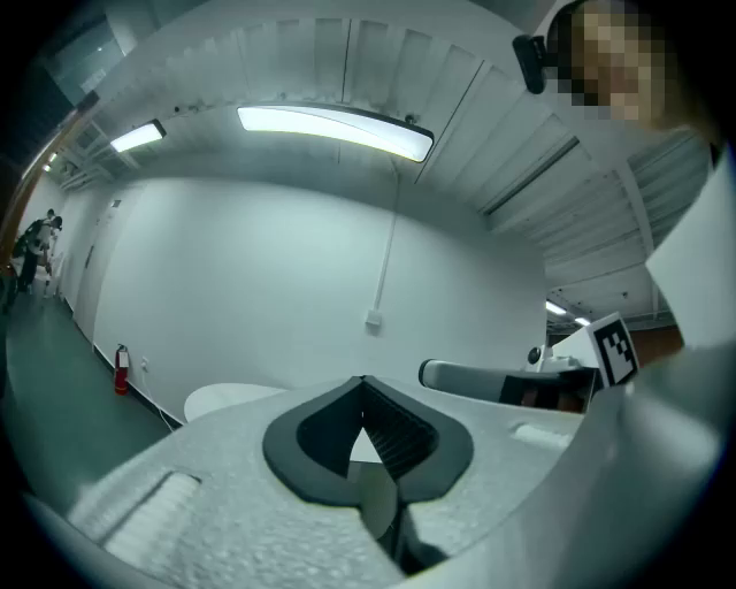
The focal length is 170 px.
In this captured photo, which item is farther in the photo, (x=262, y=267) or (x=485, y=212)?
(x=485, y=212)

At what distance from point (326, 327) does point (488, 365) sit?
1.374m

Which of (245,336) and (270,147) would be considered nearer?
(245,336)

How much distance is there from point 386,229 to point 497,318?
4.124 ft

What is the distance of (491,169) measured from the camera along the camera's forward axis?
3.415 ft

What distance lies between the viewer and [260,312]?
3.458 ft

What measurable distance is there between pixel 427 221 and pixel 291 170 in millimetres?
1279

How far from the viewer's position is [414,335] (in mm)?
1184

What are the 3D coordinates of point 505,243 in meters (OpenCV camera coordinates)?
(1.486, -0.527, 1.538)

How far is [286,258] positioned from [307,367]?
757 mm

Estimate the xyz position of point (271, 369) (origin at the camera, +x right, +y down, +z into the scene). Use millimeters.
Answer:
(-618, 506, 995)

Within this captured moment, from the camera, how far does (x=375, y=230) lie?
1.290 metres

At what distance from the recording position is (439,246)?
136.2 cm

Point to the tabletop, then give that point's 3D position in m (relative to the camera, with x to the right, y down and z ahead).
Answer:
(229, 398), at (-0.655, 0.508, 0.622)

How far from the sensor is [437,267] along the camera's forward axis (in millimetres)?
1320

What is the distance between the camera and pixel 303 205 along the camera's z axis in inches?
48.86

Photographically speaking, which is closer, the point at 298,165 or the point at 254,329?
the point at 254,329

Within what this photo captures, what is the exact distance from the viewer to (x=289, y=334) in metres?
1.057
